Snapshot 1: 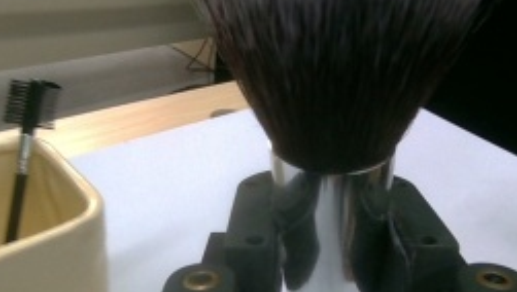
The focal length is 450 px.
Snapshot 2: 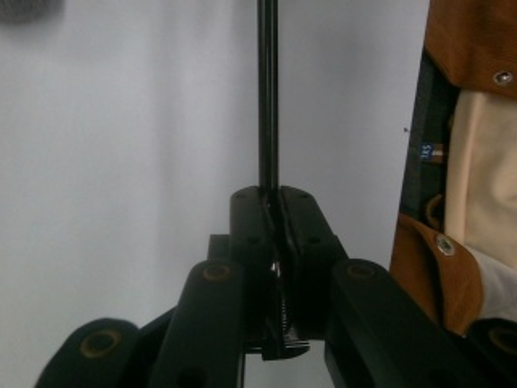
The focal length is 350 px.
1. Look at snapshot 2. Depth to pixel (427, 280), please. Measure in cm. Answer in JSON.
{"answer_cm": 21.5}
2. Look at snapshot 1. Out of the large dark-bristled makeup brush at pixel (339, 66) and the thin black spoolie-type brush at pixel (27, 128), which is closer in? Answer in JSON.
{"answer": "large dark-bristled makeup brush"}
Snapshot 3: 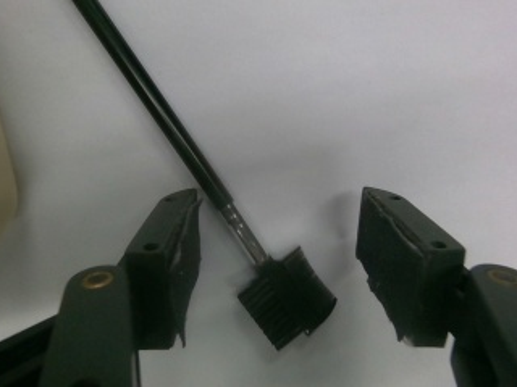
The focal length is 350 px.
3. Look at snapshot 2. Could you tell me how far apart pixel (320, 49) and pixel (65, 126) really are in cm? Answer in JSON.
{"answer_cm": 11.4}
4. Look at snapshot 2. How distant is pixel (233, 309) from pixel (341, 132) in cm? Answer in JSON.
{"answer_cm": 11.8}
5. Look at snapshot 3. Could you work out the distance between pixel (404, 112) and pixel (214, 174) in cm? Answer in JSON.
{"answer_cm": 6.3}
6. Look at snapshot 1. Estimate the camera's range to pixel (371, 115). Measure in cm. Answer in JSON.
{"answer_cm": 7.0}
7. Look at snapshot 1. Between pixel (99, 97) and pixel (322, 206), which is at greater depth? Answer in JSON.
{"answer": "pixel (99, 97)"}
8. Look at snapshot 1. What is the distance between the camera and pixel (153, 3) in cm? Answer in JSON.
{"answer_cm": 167.4}
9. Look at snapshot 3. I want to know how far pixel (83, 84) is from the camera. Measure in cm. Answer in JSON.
{"answer_cm": 9.4}
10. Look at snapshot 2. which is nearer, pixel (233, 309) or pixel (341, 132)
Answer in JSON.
{"answer": "pixel (233, 309)"}
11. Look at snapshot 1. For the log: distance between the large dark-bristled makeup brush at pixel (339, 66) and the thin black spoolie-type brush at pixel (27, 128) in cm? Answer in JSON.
{"answer_cm": 21.1}
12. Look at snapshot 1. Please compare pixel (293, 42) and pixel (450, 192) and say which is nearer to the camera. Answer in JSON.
{"answer": "pixel (293, 42)"}
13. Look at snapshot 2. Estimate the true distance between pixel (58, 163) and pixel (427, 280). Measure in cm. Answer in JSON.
{"answer_cm": 20.7}
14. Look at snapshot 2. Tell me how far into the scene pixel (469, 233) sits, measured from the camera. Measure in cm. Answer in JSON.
{"answer_cm": 22.8}
